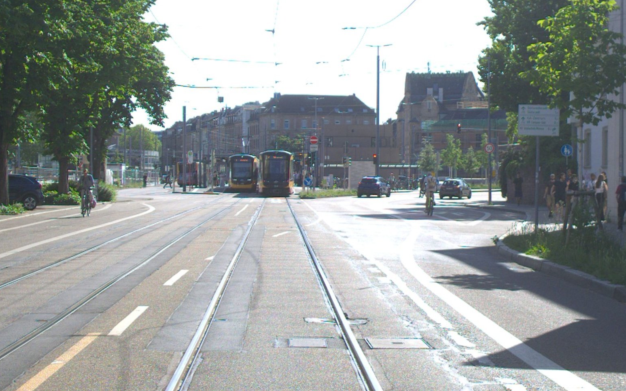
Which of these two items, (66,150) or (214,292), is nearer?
(214,292)

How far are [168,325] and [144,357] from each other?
8.83 feet

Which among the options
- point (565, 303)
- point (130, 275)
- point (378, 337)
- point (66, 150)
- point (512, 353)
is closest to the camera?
point (512, 353)

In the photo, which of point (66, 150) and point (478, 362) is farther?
point (66, 150)

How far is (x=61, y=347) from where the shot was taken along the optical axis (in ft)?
40.8

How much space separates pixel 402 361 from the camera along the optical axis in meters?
11.8

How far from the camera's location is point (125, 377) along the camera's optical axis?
424 inches

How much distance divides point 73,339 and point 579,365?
473cm

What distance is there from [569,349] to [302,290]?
6370mm

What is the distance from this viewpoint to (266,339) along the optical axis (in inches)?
527

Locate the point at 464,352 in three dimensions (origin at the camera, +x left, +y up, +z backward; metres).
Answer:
(-1.37, -1.41, -12.51)

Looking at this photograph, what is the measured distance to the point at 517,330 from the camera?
14.7 metres

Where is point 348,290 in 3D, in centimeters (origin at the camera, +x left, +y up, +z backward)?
(-49, -130, -1900)

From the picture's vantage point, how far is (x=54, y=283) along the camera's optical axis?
65.0 ft

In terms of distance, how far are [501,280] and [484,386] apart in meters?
11.8

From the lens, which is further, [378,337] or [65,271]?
[65,271]

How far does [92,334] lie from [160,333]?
657 mm

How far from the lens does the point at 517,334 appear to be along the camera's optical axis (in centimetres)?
1420

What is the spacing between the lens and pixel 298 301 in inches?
685

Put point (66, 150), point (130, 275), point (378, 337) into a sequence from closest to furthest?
point (378, 337), point (130, 275), point (66, 150)

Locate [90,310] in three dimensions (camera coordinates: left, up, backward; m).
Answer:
(2.58, -1.33, -16.12)

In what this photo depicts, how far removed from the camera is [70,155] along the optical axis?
70.2 meters

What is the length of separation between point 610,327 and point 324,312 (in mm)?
3245
